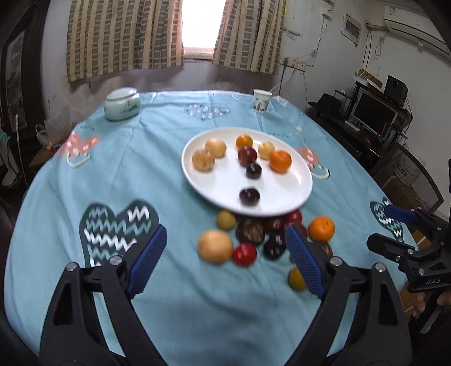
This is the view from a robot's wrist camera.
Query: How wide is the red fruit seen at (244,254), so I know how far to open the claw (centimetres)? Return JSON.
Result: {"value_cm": 3.2}
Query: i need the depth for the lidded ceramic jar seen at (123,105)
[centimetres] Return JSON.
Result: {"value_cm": 43.3}
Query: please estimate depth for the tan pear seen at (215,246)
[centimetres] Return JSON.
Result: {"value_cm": 19.5}
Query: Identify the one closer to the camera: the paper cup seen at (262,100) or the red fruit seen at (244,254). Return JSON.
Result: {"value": "red fruit"}
